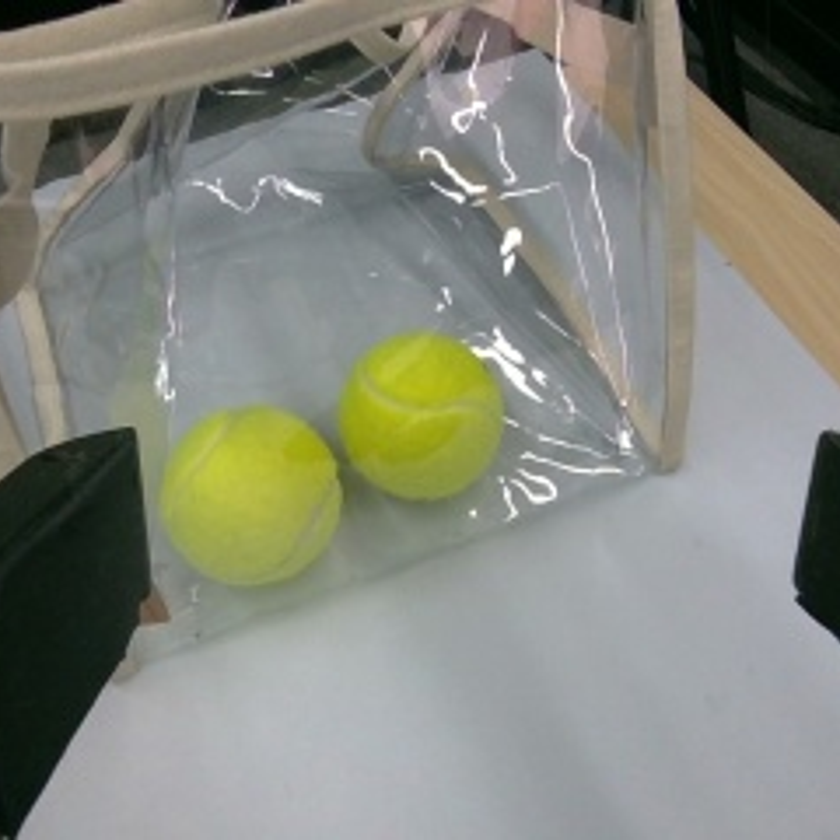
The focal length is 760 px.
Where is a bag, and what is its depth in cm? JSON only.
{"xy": [225, 194], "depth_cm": 41.0}
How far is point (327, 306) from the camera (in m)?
0.380
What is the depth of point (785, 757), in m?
0.274
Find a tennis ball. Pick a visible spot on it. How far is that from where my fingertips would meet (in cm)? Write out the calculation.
Where the fingertips would meet: at (467, 477), depth ≈ 11.2 cm
Tennis ball: at (253, 491), depth ≈ 25.8 cm
Ahead = object depth − fingertip depth = 25.8 − 11.2 = 14.6 cm
Right of the fingertips ≈ -6.1 cm
Down from the fingertips ≈ 1.6 cm
Total distance = √(ahead² + right² + down²) = √(14.6² + (-6.1)² + 1.6²) = 15.9 cm
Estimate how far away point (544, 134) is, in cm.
42.5
